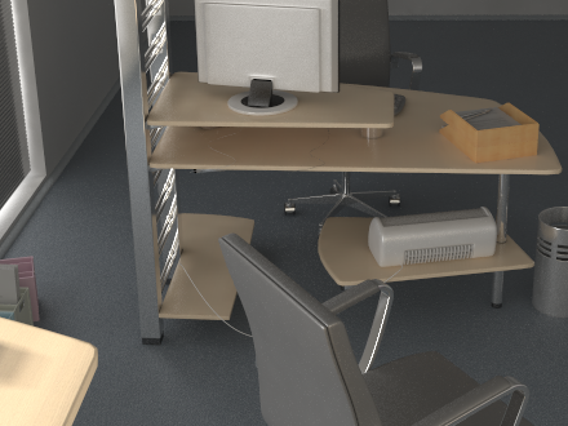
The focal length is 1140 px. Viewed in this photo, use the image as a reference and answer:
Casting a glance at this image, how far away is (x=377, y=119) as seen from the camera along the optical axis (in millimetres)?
3842

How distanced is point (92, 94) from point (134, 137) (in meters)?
2.67

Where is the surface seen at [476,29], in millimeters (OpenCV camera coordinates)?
(1342, -1283, 8022)

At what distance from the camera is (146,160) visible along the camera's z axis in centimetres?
394

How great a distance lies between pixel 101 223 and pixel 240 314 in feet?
3.54

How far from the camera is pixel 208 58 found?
4006 mm

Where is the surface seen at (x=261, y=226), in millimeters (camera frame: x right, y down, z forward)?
(-103, 61, 5175)

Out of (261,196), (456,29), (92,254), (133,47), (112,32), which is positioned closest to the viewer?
(133,47)

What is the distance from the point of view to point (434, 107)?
4.40 metres

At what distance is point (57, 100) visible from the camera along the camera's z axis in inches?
228

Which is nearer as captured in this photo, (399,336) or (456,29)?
(399,336)

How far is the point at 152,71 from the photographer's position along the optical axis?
4.30 m

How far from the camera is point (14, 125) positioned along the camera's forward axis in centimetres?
535

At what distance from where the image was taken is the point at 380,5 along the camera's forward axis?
5.10 m

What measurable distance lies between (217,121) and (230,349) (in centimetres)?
89

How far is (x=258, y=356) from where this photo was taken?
286 centimetres

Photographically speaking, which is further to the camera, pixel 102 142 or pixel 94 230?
pixel 102 142

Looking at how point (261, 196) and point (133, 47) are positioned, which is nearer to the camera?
point (133, 47)

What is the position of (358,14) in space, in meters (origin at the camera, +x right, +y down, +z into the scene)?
(0.33, -0.88, 5.09)

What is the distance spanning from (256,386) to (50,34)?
2.48 m

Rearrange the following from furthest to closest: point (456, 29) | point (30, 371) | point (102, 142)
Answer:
point (456, 29) → point (102, 142) → point (30, 371)

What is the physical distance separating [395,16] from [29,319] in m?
4.73

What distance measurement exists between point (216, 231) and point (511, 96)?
2.60 m
